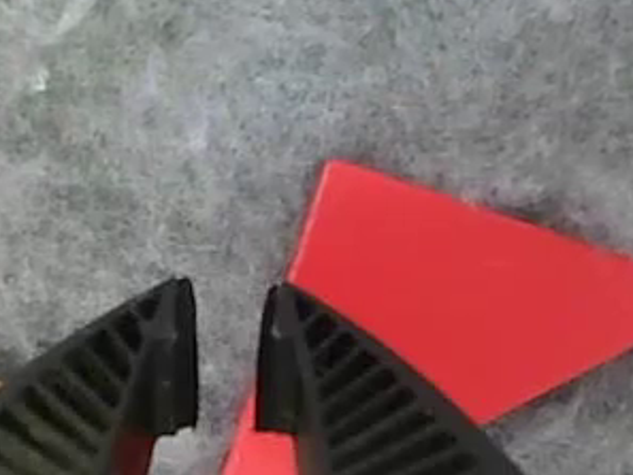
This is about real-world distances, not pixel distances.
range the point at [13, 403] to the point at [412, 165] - 3 inches
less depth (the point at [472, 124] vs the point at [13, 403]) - the point at [13, 403]
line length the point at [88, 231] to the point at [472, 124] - 3 inches
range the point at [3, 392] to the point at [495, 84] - 4 inches
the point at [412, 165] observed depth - 6 inches
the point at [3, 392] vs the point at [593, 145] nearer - the point at [3, 392]
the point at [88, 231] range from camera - 6 inches
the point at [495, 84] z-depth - 6 inches
